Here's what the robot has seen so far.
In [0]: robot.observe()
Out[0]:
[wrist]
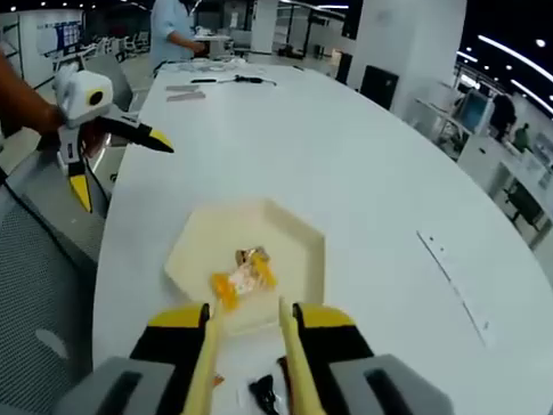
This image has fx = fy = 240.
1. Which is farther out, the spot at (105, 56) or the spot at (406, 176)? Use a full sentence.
Of the spot at (105, 56) and the spot at (406, 176), the one farther from the camera is the spot at (105, 56).
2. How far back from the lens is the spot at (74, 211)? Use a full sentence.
The camera sees the spot at (74, 211) at a depth of 278 mm.
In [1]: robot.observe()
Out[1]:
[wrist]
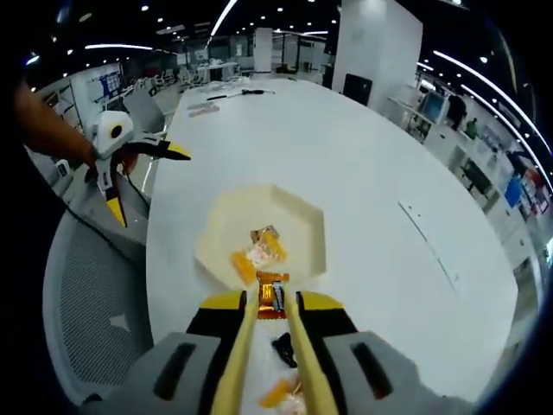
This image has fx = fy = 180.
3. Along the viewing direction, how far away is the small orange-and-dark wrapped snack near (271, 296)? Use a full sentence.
The depth of the small orange-and-dark wrapped snack near (271, 296) is 127 mm.
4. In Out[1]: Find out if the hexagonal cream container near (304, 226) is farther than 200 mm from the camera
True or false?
true
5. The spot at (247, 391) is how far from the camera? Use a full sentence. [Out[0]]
Measured from the camera, the spot at (247, 391) is 203 mm away.
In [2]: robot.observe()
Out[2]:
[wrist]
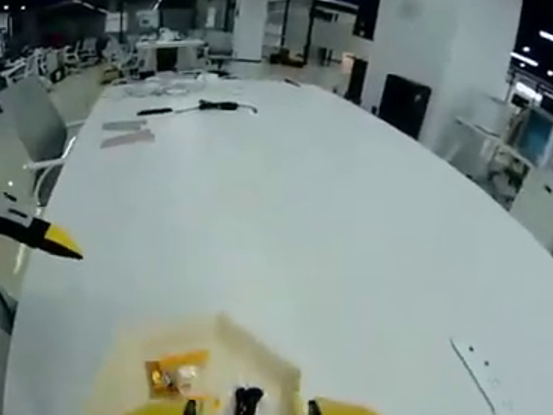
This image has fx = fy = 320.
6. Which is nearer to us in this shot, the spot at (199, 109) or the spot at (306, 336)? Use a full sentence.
In this photo, of the spot at (199, 109) and the spot at (306, 336), the one closer to the camera is the spot at (306, 336).
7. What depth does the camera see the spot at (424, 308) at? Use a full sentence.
The camera is separated from the spot at (424, 308) by 423 mm.
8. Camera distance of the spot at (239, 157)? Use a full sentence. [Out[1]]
Measured from the camera, the spot at (239, 157) is 469 mm away.
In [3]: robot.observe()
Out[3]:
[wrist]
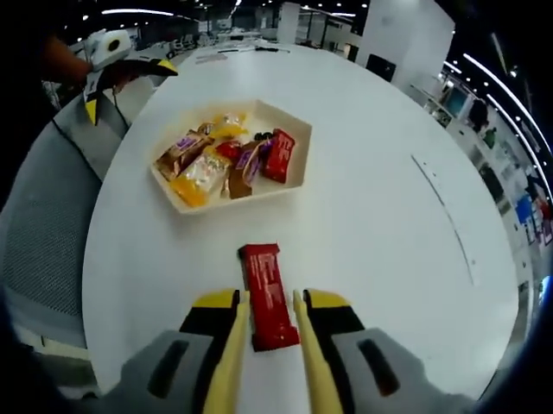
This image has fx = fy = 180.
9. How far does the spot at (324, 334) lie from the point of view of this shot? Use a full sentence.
In this image, the depth of the spot at (324, 334) is roughly 63 mm.
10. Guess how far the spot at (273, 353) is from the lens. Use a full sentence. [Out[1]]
In camera coordinates, the spot at (273, 353) has a depth of 193 mm.
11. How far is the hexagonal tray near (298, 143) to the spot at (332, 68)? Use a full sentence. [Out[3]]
Going straight from the hexagonal tray near (298, 143) to the spot at (332, 68) covers 744 mm.
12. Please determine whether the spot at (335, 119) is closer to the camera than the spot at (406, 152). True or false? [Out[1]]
false
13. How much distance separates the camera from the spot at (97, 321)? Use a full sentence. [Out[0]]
In camera coordinates, the spot at (97, 321) has a depth of 212 mm.
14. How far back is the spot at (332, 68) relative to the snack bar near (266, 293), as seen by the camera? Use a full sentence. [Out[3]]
The difference in camera distance, the spot at (332, 68) minus the snack bar near (266, 293), is 491 mm.
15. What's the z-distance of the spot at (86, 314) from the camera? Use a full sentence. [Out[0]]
The depth of the spot at (86, 314) is 221 mm.
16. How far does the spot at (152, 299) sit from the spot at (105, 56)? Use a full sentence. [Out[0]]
As the crow flies, the spot at (105, 56) to the spot at (152, 299) is 1646 mm.
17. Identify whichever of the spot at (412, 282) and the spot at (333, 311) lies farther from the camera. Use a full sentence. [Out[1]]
Ranking the spot at (412, 282) and the spot at (333, 311) by depth, the farther comes out as the spot at (412, 282).
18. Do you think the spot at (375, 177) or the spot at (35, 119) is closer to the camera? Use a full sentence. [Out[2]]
Looking at the spot at (375, 177) and the spot at (35, 119), the camera sits closer to the spot at (375, 177).
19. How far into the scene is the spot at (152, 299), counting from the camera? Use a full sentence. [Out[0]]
Along the camera's viewing axis, the spot at (152, 299) is 259 mm out.
